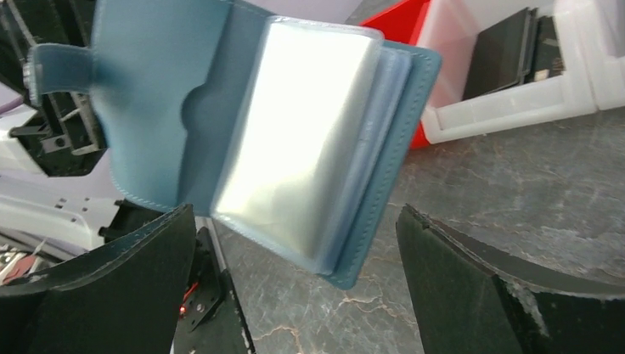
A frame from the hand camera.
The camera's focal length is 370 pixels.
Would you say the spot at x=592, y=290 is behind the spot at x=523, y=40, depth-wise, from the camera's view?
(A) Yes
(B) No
B
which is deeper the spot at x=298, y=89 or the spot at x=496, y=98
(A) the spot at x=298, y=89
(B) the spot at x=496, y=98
B
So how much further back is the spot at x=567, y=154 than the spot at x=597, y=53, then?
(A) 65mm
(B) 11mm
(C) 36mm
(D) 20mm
C
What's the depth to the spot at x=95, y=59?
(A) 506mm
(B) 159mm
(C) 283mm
B
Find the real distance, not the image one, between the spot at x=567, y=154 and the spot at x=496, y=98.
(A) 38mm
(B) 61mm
B
